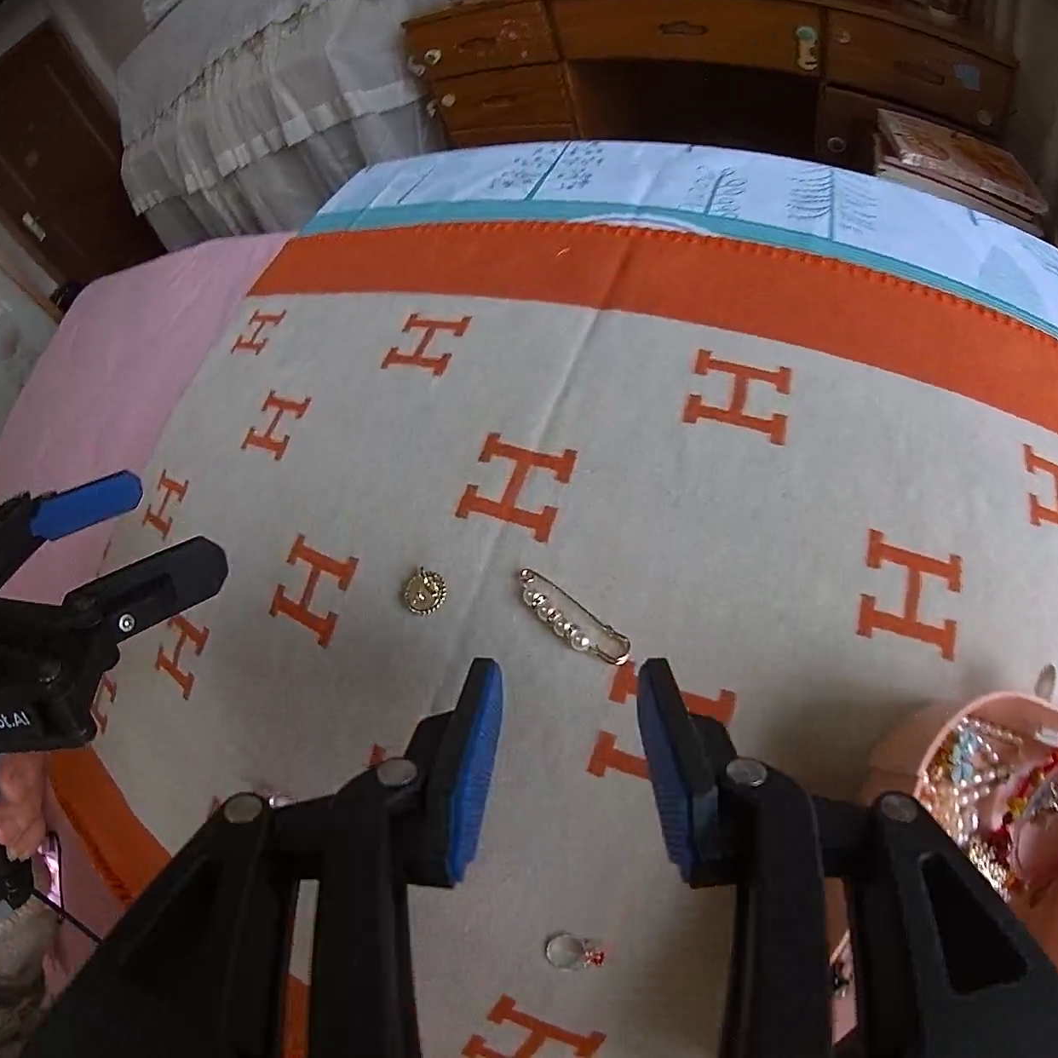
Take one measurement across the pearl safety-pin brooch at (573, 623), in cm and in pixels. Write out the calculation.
Actual size ~ 5.1 cm
Edges: (521, 583), (625, 662)
Apparent size = sqrt((625 - 521)**2 + (662 - 583)**2) = 131 px
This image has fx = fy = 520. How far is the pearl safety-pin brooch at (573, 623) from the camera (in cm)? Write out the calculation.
Depth = focal length * actual size / apparent size = 520 * 5.1 / 131 = 20.2 cm
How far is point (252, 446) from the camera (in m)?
0.277
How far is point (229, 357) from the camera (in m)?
0.325
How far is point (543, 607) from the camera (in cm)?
20.0
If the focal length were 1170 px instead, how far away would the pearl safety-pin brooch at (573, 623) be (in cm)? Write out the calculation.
Depth = focal length * actual size / apparent size = 1170 * 5.1 / 131 = 45.5 cm
